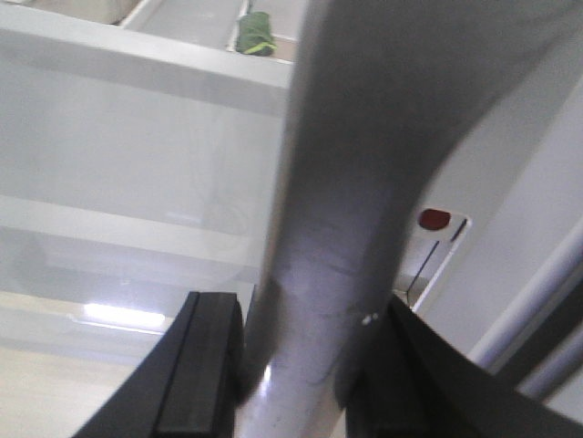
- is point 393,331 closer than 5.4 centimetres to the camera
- no
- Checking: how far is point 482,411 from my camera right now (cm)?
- The camera is 6.5 centimetres from point 482,411.
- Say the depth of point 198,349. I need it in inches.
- Somewhere near 3.3 inches.
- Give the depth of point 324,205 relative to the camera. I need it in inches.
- Looks like 2.5 inches.
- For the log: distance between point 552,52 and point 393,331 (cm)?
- My estimate is 13.4 centimetres.
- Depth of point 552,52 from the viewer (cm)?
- Maybe 16.6 centimetres.
